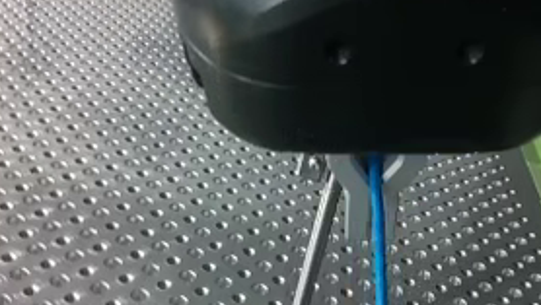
Question: Tell me whether the plain metal post at (312, 272) is closer to the camera than the spot at pixel (172, 59). (yes/no)
Answer: yes

Question: please estimate depth for the spot at pixel (117, 22)
Answer: around 25.0 inches

Question: Does the spot at pixel (53, 224) or the spot at pixel (106, 131) sit farther from the camera?
Answer: the spot at pixel (106, 131)

Question: How far does the spot at pixel (61, 234) lie from the point of view of this shot?
Answer: around 13.4 inches

Question: What's the depth to the spot at pixel (444, 272)?
Answer: around 14.3 inches

